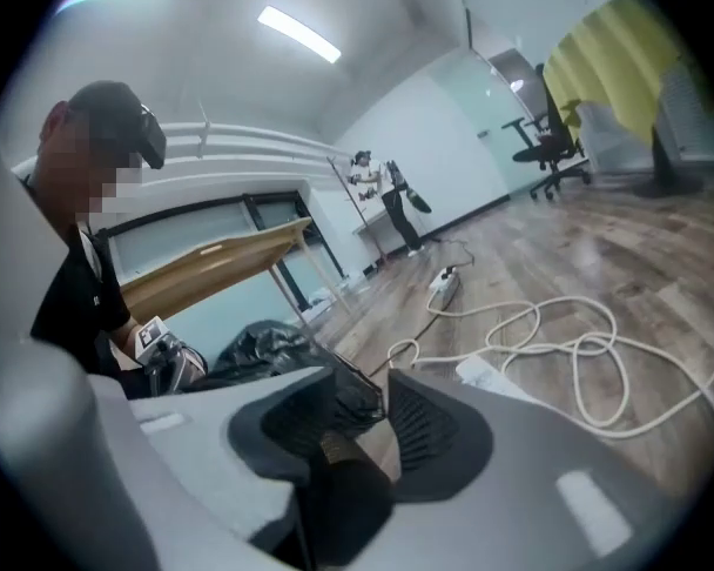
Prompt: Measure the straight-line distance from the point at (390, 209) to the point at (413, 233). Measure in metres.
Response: Straight line: 0.44 m.

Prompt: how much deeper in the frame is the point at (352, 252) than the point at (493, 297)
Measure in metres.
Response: Around 2.46 m deeper.

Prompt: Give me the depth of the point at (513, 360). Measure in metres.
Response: Depth: 0.27 m.

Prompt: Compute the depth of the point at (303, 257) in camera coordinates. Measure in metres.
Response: Depth: 2.54 m.

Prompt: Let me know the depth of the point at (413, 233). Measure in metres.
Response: Its depth is about 2.22 m.

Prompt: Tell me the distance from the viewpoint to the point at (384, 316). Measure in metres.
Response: The depth is 0.92 m.

